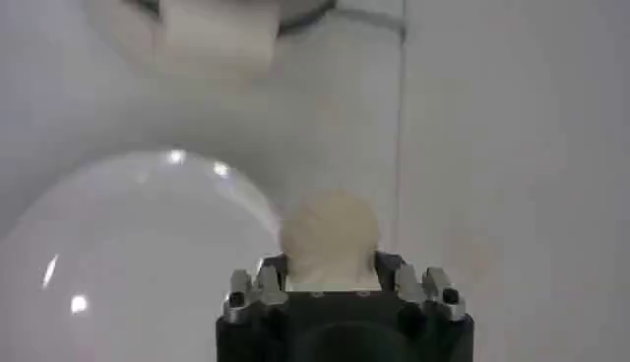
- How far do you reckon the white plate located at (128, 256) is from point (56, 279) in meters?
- roughly 0.068 metres
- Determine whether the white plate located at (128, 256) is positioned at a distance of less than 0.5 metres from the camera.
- yes
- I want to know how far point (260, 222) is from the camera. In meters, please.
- roughly 0.421 metres
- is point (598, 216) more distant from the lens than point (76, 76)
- no
